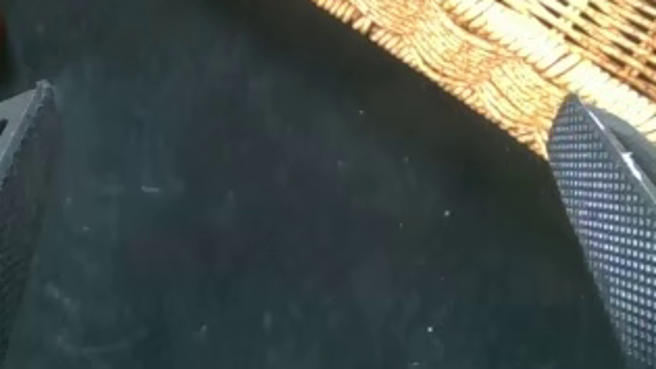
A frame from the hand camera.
(1) What's the distance to the spot at pixel (x=3, y=11) from the camera position, in inches? Roughly is fine. Spell it out.
Solution: Ten inches.
(2) What's the distance to the spot at pixel (x=463, y=251) from the camera position, in inches? Roughly is fine. Spell it out.
Solution: Nine inches.
(3) What's the distance to the spot at pixel (x=457, y=305) from the camera position, in inches? Roughly is fine. Spell it out.
Solution: Nine inches.
(4) What's the distance to the spot at pixel (x=284, y=332) from the camera position, in inches? Roughly is fine. Spell it out.
Solution: Nine inches.
